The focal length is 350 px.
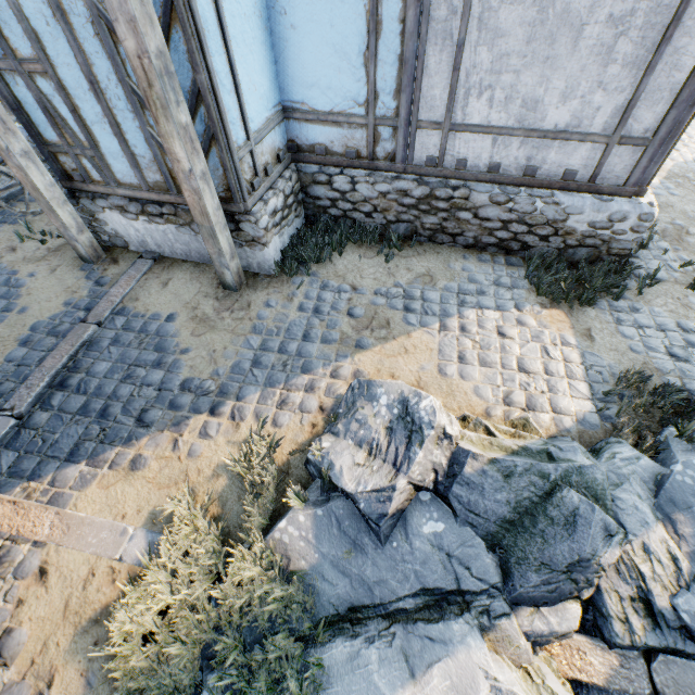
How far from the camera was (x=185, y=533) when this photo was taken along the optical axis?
302 centimetres

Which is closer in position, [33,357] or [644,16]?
[644,16]

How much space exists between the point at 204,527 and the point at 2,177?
1516 centimetres

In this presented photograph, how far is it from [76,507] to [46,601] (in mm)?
734

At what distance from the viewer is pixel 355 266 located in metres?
5.44

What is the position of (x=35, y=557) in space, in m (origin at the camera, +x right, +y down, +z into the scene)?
(-2.78, 1.87, 3.10)

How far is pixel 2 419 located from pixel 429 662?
4.88m

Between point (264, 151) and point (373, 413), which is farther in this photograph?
point (264, 151)

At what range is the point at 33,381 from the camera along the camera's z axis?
421 cm

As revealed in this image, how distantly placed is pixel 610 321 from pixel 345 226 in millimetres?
4057

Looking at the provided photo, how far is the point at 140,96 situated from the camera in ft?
12.5

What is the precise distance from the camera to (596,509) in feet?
8.73

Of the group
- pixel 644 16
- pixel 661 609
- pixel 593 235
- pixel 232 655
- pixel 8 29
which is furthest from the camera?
pixel 593 235

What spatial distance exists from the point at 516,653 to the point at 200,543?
8.40 feet

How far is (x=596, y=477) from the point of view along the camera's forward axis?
9.37ft

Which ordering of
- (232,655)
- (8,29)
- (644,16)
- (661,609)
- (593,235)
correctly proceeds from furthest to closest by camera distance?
1. (593,235)
2. (8,29)
3. (644,16)
4. (661,609)
5. (232,655)

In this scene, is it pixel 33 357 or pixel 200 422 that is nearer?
pixel 200 422

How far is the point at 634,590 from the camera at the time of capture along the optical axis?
105 inches

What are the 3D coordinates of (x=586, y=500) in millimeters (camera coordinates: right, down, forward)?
(1867, 1189, 2709)

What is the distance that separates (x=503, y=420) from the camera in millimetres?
3764

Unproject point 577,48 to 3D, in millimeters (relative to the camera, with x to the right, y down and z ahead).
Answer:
(2442, -3181, 3695)

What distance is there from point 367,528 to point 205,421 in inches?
83.9

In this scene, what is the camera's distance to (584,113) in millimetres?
4082
